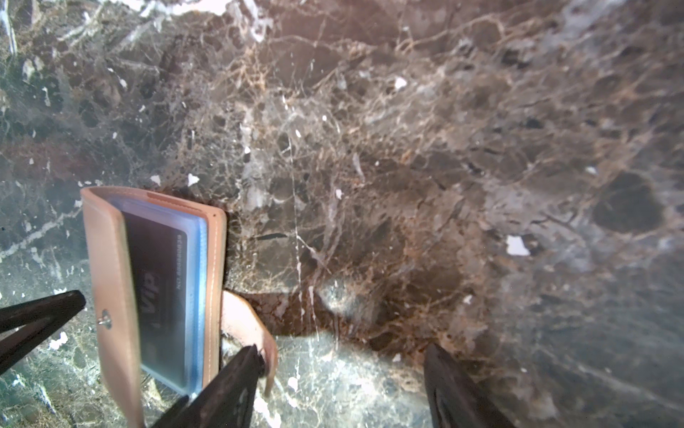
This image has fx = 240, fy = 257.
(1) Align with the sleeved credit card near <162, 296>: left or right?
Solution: left
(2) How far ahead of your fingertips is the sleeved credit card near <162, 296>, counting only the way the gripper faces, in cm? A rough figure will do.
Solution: about 3 centimetres
